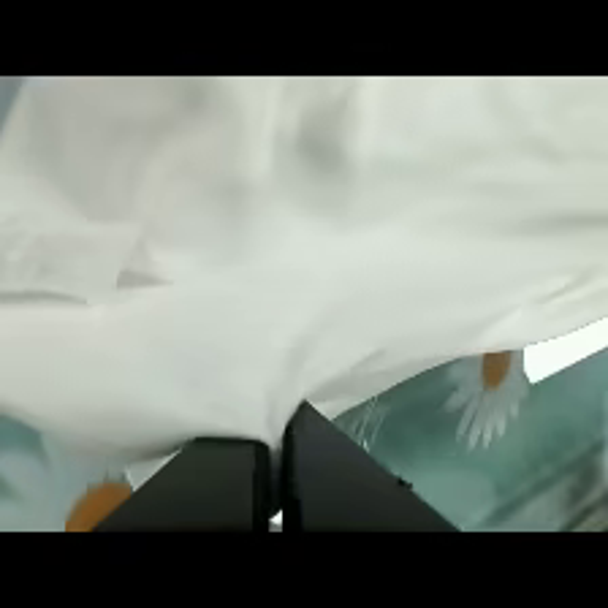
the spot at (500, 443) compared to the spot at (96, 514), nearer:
The spot at (96, 514).
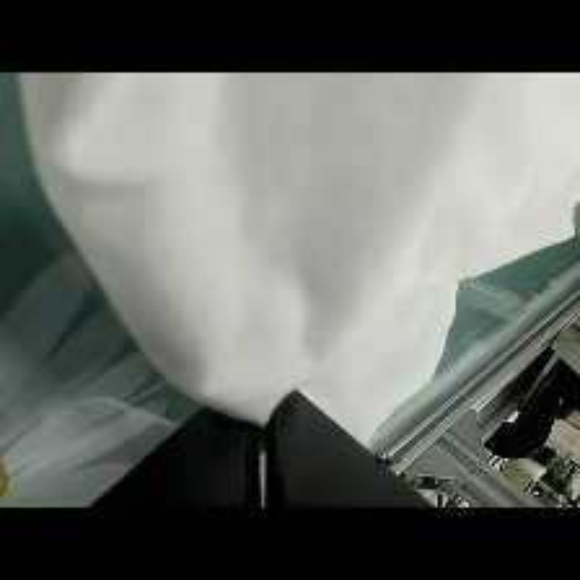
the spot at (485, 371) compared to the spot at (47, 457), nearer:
The spot at (47, 457).
